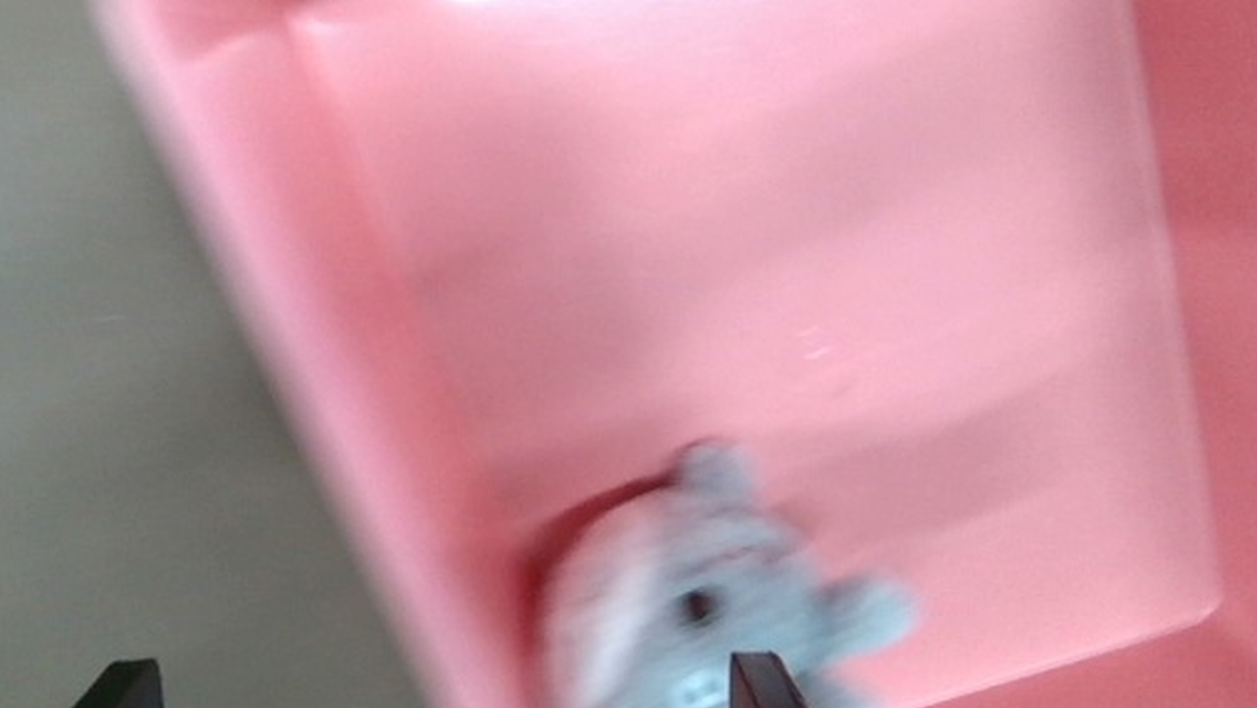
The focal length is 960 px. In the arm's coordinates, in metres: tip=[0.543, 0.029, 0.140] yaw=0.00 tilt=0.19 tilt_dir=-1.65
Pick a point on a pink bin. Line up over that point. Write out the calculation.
Pink bin: at (797, 90)
Spot straight below the gripper: (477, 374)
Error right in the picture: about 0.093 m
Error up in the picture: about 0.086 m
Picture right, in the arm's axes = (cos(yaw), sin(yaw)) = (cos(0.00), sin(0.00)) = (1.000, 0.000)
Picture up, in the arm's axes = (-sin(yaw), cos(yaw)) = (0.000, 1.000)
Move = error right * picture right + error up * picture up = 0.093 * (1.000, 0.000) + 0.086 * (0.000, 1.000) = (0.093, 0.086) m
Target = tip + move = (0.543, 0.029) + (0.093, 0.086) = (0.636, 0.115) m
Distance to move = sqrt(0.093^2 + 0.086^2) = 0.127 m
Lined up to begin with (within 0.02 m)? 0.127 >= 0.02, so no
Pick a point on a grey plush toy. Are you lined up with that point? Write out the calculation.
Grey plush toy: at (684, 578)
Spot straight below the gripper: (477, 374)
Error right in the picture: about 0.056 m
Error up in the picture: about -0.036 m
Picture right, in the arm's axes = (cos(yaw), sin(yaw)) = (cos(0.00), sin(0.00)) = (1.000, 0.000)
Picture up, in the arm's axes = (-sin(yaw), cos(yaw)) = (0.000, 1.000)
Move = error right * picture right + error up * picture up = 0.056 * (1.000, 0.000) + (-0.036) * (0.000, 1.000) = (0.056, -0.036) m
Target = tip + move = (0.543, 0.029) + (0.056, -0.036) = (0.599, -0.007) m
Distance to move = sqrt(0.056^2 + (-0.036)^2) = 0.067 m
Lined up (within 0.02 m)? 0.067 >= 0.02, so no
